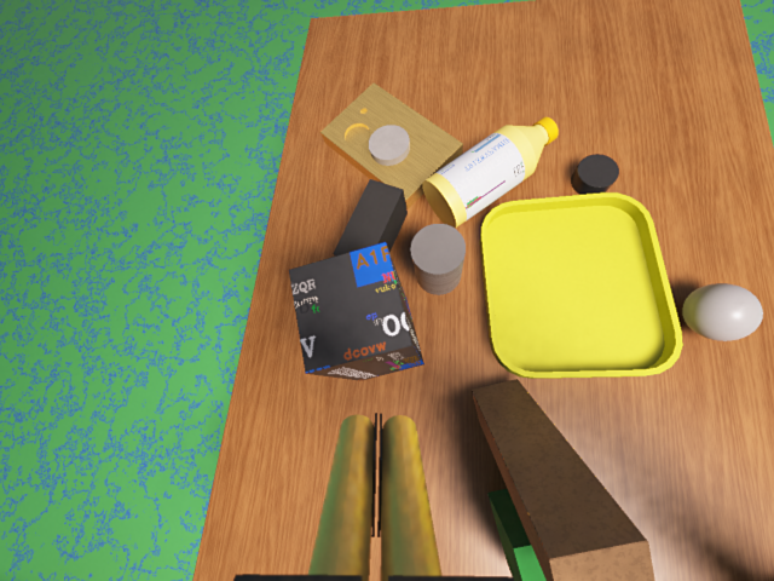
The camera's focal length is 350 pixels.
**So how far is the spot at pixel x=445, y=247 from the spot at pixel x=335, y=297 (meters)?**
About 0.148 m.

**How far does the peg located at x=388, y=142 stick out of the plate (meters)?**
About 0.012 m.

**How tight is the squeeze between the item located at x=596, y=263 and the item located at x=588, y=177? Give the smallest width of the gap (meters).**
About 0.007 m.

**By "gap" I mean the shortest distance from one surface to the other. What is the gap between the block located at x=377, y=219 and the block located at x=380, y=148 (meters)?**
About 0.005 m.

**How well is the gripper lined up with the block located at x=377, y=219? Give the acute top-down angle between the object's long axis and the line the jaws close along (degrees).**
About 67 deg.

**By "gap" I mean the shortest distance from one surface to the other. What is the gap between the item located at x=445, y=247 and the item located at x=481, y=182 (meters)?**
About 0.024 m.

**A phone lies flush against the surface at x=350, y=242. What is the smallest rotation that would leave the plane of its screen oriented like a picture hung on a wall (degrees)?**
About 90 deg.

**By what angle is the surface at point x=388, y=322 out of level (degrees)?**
About 0 deg.

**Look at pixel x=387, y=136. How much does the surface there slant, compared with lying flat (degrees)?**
About 0 deg.

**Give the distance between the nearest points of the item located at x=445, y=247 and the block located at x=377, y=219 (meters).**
About 0.040 m.

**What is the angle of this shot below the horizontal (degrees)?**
About 72 deg.

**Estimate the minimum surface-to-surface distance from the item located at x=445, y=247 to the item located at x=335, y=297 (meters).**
About 0.023 m.

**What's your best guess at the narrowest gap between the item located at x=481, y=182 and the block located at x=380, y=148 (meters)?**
About 0.009 m.

